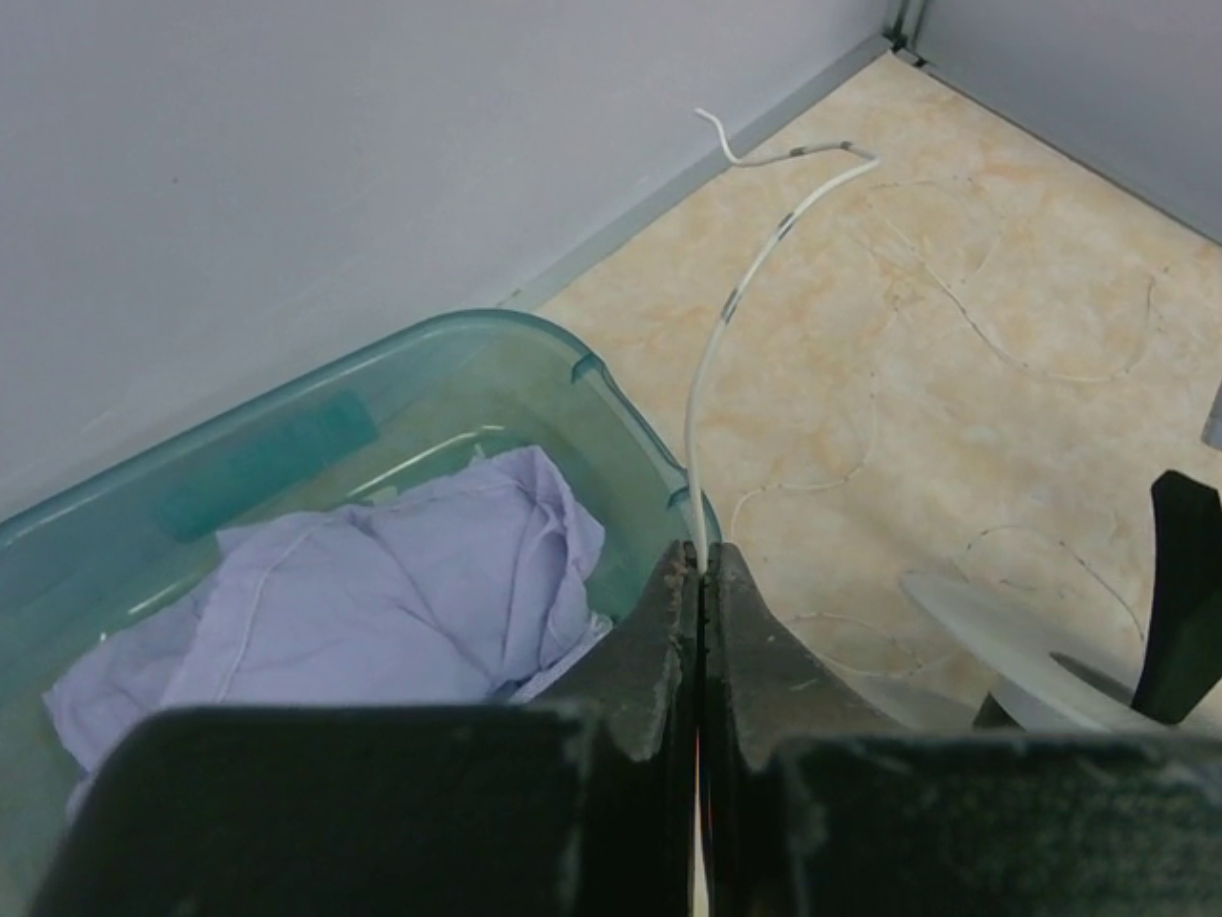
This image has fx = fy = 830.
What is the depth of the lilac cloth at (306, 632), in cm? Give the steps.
Real size ≈ 28.2 cm
Edges: (45, 705), (598, 553)
Apparent size = √((598 − 45)² + (705 − 553)²) = 574 px
Depth = focal length × real size / apparent size = 830 × 28.2 / 574 = 40.8 cm
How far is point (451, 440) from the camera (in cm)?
52.7
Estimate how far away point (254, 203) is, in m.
0.418
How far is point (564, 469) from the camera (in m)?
0.512
